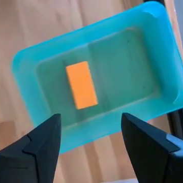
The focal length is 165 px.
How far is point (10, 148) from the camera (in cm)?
6.3
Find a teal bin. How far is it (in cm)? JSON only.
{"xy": [161, 56], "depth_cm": 21.9}
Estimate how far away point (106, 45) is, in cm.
24.8
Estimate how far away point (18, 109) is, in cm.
25.6
